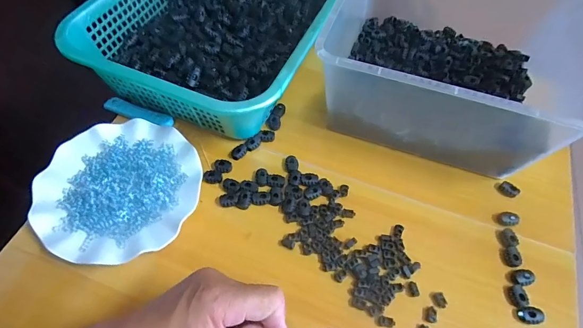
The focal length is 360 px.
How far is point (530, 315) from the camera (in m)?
0.363
